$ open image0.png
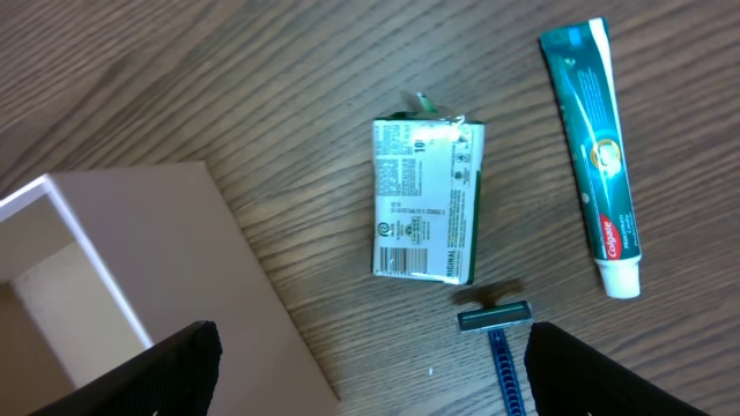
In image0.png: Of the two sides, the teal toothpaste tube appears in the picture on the right.
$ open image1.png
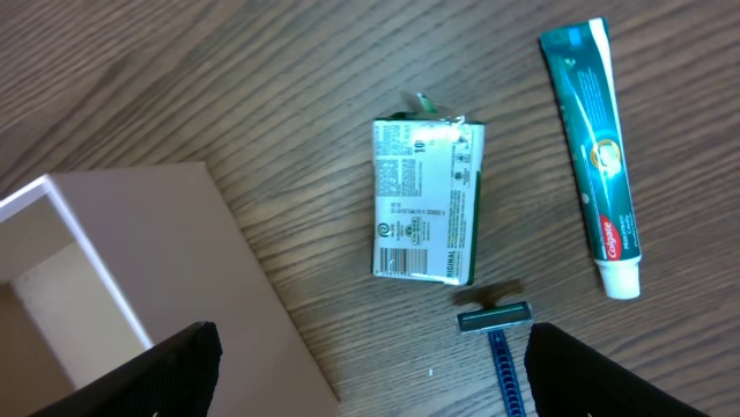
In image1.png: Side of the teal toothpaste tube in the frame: right.
